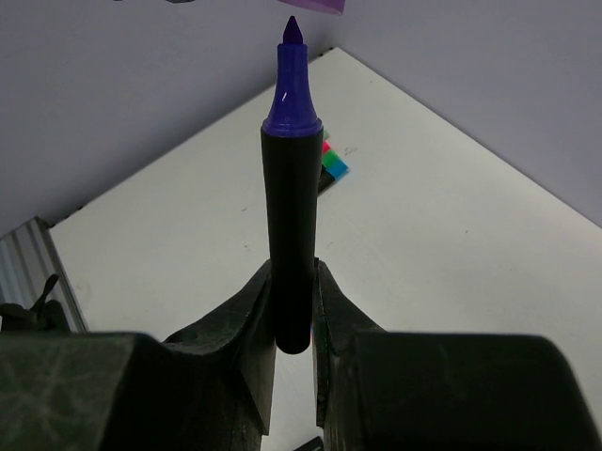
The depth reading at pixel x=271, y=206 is 4 in.
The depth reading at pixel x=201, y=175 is 27 in.
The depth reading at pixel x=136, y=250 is 25 in.
